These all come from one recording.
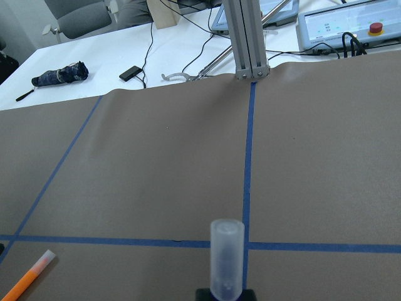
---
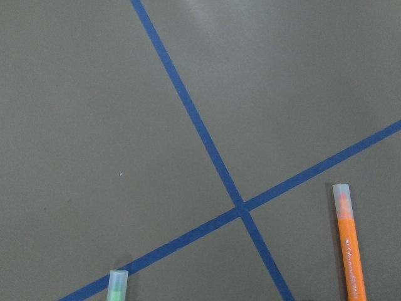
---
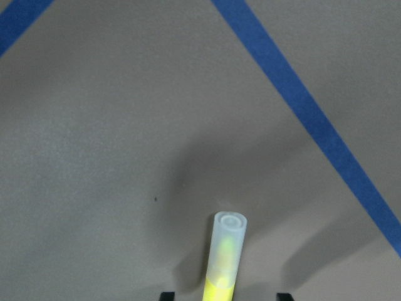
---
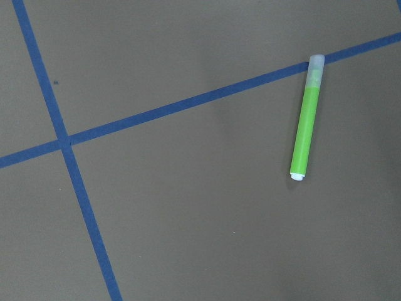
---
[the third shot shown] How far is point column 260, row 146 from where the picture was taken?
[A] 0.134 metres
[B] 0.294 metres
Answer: A
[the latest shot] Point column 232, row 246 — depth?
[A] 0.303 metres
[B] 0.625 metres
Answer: A
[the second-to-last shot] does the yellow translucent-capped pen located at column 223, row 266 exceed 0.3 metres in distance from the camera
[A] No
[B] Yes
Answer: A
